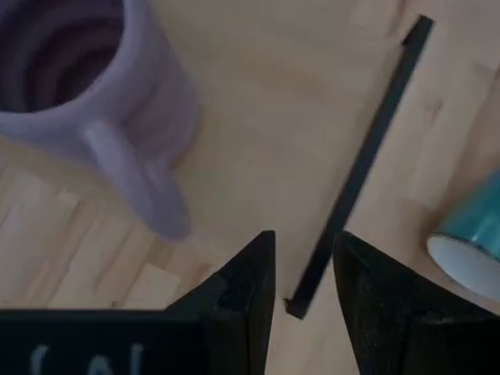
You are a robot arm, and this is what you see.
Of the left or right border of the picture, which does the handle sit nearer to?
A: right
B: left
B

In pixel coordinates, is x of the green mug near (493, 243) minus x of the lilac mug near (34, 64) positive or negative?
A: positive
B: negative
A

Listing the lilac mug near (34, 64) and the handle by position from left to right, someone accidentally reversed the order. Which ended up last, the handle or the lilac mug near (34, 64)?
A: the handle
B: the lilac mug
B

If the camera swivels sideways, in which direction, right or left, does the green mug near (493, 243) get centred before it is lost?
A: right
B: left
A

A horizontal line sweeps down the photo from the top edge. Which of the handle or the green mug near (493, 243) does it touch first?
A: the handle
B: the green mug
A

If the camera may only move in a straight line, which of the lilac mug near (34, 64) or the green mug near (493, 243) is the shorter trip to bump?
A: the green mug
B: the lilac mug
B

